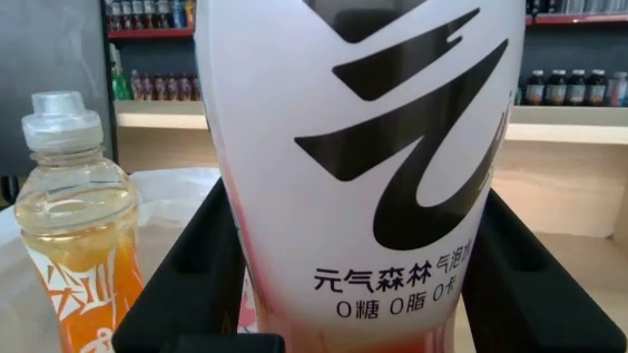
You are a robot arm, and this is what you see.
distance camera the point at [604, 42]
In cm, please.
139.5 centimetres
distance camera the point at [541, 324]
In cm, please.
6.5 centimetres
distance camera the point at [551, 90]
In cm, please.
140.0 centimetres
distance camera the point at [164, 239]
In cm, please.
33.1 centimetres
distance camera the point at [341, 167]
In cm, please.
6.3 centimetres
